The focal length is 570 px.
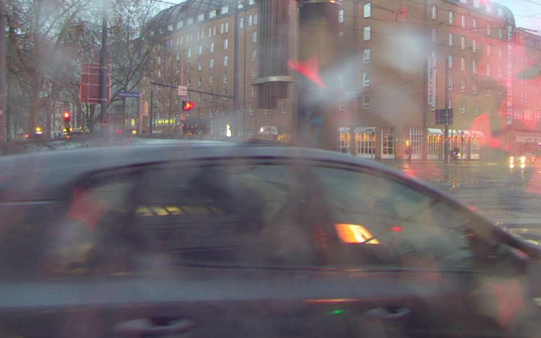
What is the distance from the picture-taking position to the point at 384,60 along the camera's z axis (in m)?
69.2

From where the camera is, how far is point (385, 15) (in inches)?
2716

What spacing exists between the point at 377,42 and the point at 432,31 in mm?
8350

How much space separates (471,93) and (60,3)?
209 feet

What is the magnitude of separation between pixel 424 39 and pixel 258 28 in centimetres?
6975

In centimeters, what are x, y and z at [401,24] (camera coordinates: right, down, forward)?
(1520, -1646, 6807)

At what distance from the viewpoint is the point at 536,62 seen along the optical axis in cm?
1121

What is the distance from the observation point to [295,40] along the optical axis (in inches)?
239

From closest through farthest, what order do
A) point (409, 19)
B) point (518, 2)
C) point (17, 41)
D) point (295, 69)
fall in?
point (295, 69) < point (518, 2) < point (17, 41) < point (409, 19)

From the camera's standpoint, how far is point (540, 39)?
36.5ft

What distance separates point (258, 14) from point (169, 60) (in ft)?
49.8

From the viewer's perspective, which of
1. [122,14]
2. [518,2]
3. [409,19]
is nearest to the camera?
[518,2]

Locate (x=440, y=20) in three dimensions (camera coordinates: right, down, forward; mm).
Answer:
(21696, -18571, 74998)

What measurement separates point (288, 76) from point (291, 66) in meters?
0.17

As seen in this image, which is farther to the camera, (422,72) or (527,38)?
(422,72)

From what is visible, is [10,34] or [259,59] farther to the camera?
[10,34]

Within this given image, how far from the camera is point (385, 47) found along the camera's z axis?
6913cm

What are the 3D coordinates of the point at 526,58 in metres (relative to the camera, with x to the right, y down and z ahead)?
(4.80, -2.04, 11.26)

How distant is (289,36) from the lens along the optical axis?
5954 mm

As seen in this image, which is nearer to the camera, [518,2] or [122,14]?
[518,2]

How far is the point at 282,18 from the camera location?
588 centimetres

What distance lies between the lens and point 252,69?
602 cm

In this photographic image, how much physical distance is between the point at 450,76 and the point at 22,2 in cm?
5935
